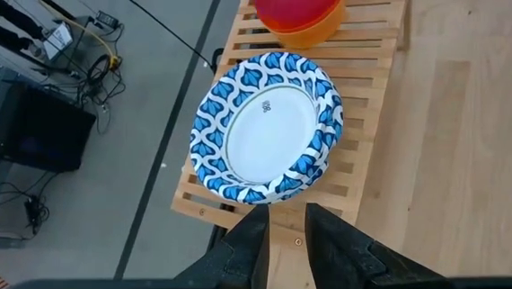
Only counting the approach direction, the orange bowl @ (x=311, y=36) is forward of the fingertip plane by thirty centimetres.
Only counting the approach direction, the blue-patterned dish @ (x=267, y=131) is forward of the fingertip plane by twenty-eight centimetres.
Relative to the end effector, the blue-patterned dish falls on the left.
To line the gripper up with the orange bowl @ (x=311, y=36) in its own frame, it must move eight centimetres up.
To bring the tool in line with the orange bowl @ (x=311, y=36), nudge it right.
